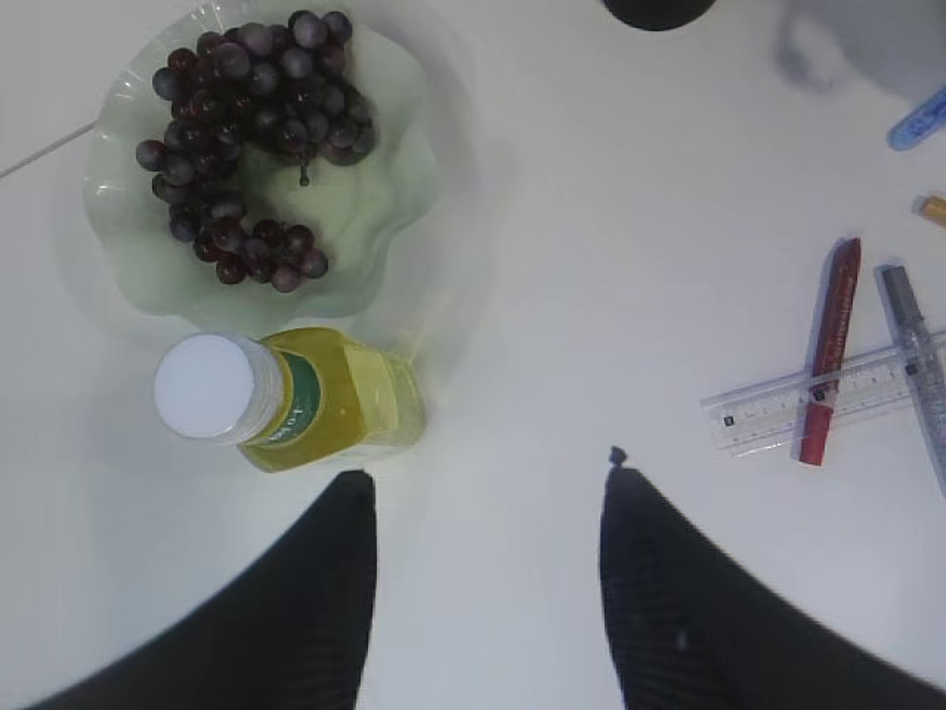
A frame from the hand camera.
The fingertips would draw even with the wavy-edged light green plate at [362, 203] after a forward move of 37.3 centimeters.
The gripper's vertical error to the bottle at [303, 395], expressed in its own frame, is 5.7 centimeters down.
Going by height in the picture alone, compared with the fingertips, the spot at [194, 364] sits higher.
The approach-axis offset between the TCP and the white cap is 13.2 centimeters.
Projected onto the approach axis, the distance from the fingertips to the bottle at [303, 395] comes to 16.3 centimeters.
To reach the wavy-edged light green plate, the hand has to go left.
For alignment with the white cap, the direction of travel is left.
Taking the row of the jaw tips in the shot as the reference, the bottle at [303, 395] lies above it.
